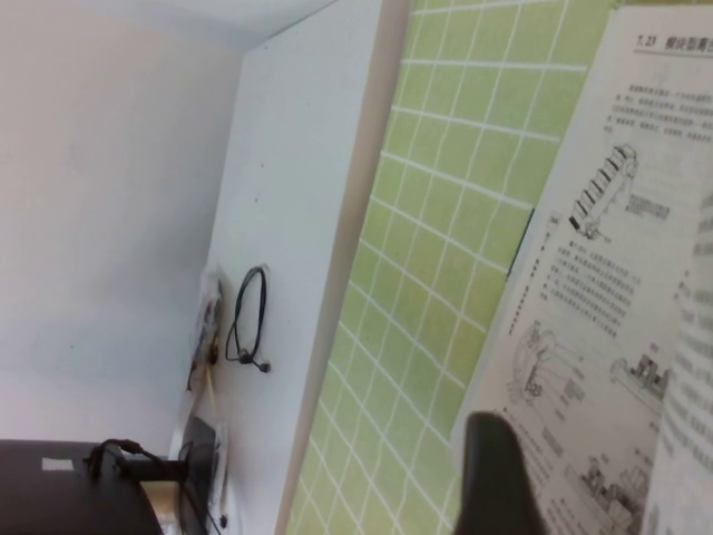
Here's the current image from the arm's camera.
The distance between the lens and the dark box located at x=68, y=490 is 909 millimeters.
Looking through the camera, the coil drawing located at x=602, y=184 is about 326 millimeters away.
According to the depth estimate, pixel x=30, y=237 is 1389 millimeters from the camera.
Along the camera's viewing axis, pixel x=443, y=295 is 463 millimeters out.
